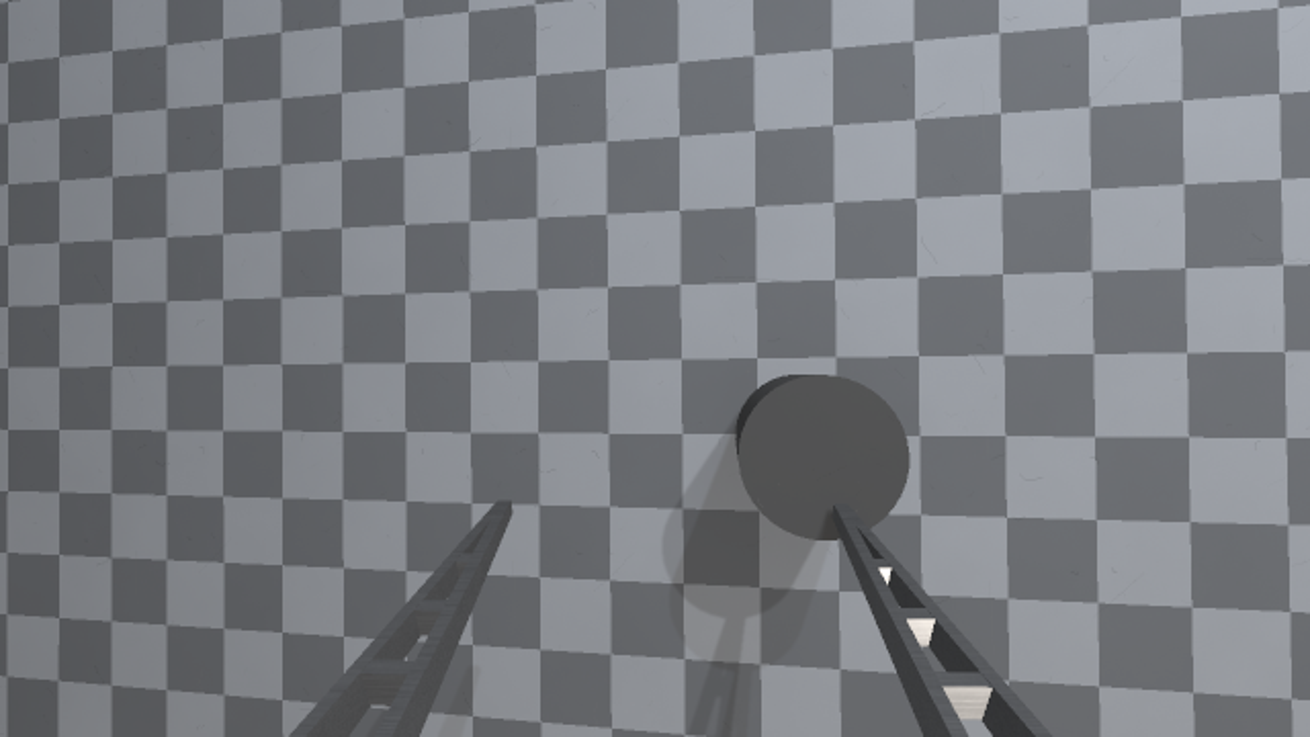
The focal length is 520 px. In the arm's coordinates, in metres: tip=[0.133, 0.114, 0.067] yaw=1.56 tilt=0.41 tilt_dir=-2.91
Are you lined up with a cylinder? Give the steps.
Cylinder: at (819, 453)
Spot straight below the gripper: (685, 471)
Error right in the image ≈ 0.043 m
Error up in the image ≈ 0.015 m
Image right, in the arm's axes = (cos(yaw), sin(yaw)) = (cos(1.56), sin(1.56)) = (0.011, 1.000)
Image up, in the arm's axes = (-sin(yaw), cos(yaw)) = (-1.000, 0.011)
Move = error right * image right + error up * image up = 0.043 * (0.011, 1.000) + 0.015 * (-1.000, 0.011) = (-0.015, 0.043) m
Target = tip + move = (0.133, 0.114) + (-0.015, 0.043) = (0.118, 0.157) m
Distance to move = sqrt((-0.015)^2 + 0.043^2) = 0.046 m
Lined up (within 0.02 m)? 0.046 >= 0.02, so no
